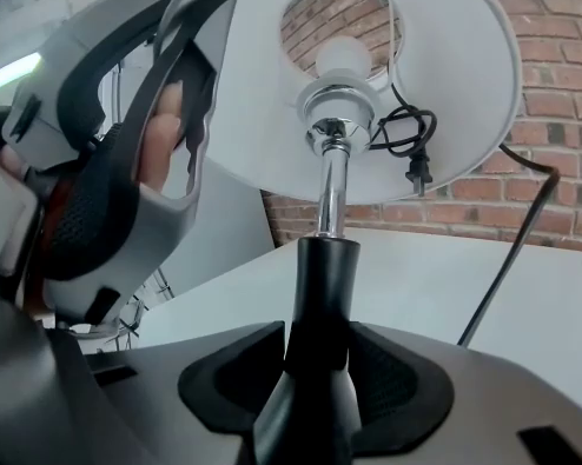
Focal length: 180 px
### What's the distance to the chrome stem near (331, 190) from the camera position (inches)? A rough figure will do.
4 in from the camera.

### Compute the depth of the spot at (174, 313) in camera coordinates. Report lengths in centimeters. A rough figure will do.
I'd estimate 32 cm.

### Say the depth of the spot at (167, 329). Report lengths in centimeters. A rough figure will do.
Close to 28 cm.

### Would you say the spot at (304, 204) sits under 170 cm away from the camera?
yes

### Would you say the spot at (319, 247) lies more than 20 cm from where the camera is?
no

